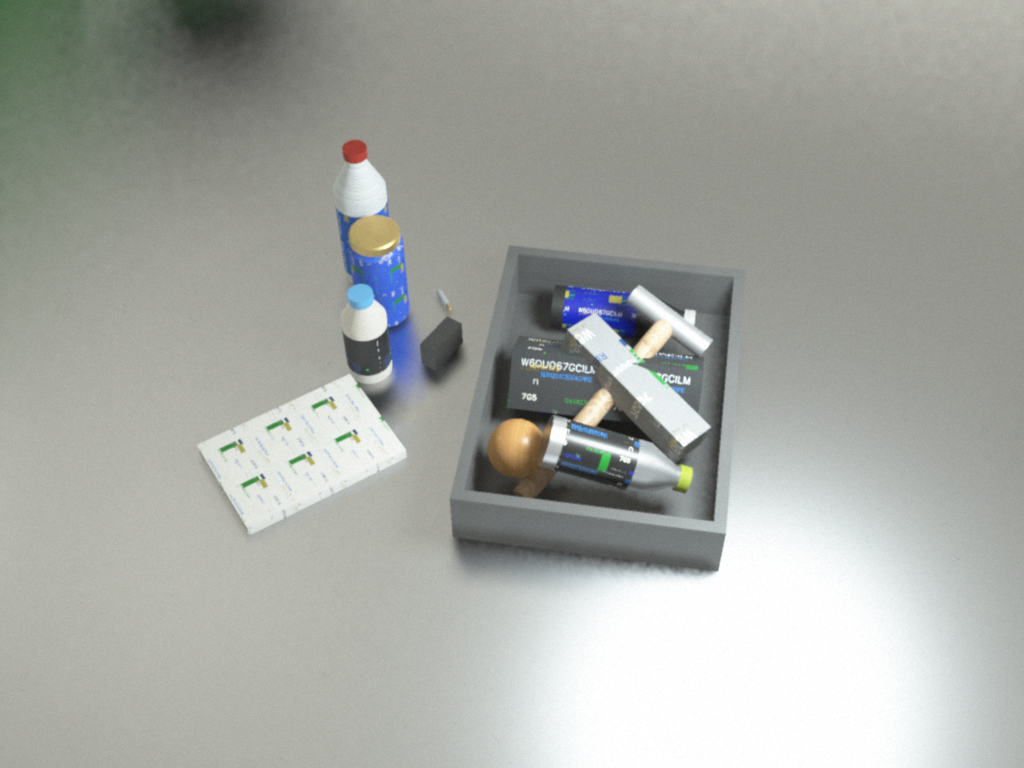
- camera depth of the bottle located at [609, 458] (meters): 1.47
- the jar located at [380, 264] distance from viewpoint (meters): 1.66
- camera range to the ball located at [515, 448] (meters): 1.51
- the box located at [637, 388] observed depth (meters): 1.56
- viewer distance to the spot at [546, 141] (meters): 1.99
- nearest to cam (the spot at [787, 562]|the spot at [584, 226]): spot at [787, 562]
